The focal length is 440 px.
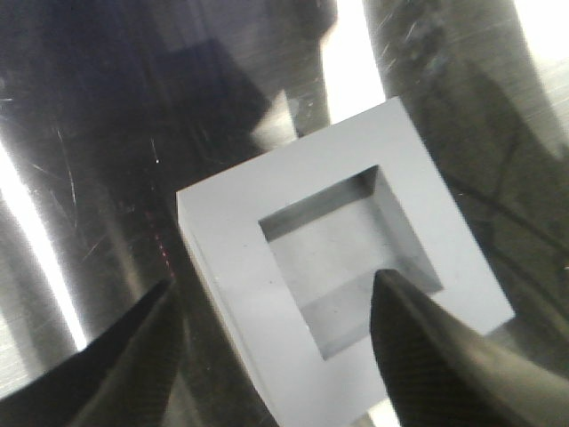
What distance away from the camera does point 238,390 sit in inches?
8.30

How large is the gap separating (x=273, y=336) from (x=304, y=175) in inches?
2.10

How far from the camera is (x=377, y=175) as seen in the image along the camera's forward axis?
0.160 m

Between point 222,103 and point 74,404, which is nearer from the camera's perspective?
point 74,404

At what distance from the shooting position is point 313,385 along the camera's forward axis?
0.450 ft

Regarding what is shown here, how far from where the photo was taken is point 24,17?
0.227 metres

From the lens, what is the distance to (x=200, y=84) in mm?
238

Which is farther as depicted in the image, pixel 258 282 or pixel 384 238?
pixel 384 238

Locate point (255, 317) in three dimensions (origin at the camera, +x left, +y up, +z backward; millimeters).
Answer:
(6, -38, -138)

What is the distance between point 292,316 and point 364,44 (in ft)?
0.585

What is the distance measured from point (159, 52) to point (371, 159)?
0.141m

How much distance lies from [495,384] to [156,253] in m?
0.176

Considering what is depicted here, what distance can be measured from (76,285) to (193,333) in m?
0.060

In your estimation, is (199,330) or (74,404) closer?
(74,404)

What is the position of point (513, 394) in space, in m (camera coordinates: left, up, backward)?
(-0.036, -0.030, -0.067)

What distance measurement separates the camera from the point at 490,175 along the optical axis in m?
0.254

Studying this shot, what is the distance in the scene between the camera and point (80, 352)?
8.8 centimetres

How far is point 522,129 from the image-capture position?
26.4 cm

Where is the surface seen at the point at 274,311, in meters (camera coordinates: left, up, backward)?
(0.000, -0.037, -0.140)

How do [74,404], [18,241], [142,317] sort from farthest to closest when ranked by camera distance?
[18,241] > [142,317] > [74,404]

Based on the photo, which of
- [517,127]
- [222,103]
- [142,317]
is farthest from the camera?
[517,127]

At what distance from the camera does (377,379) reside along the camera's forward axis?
0.142m

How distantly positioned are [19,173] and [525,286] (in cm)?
27.0
